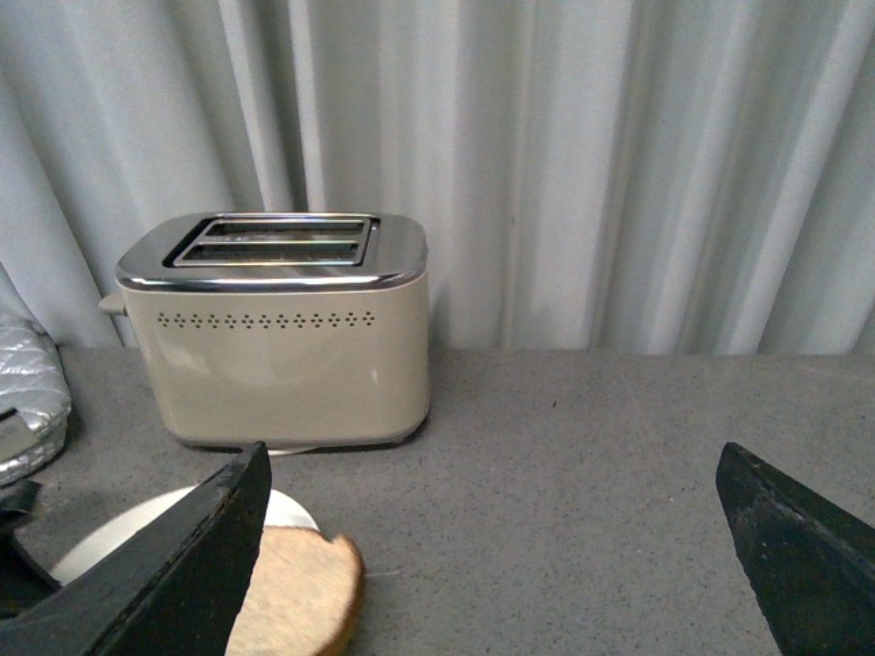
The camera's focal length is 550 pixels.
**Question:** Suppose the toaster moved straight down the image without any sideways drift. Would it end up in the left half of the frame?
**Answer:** yes

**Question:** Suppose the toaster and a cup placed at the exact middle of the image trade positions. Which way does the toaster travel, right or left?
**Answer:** right

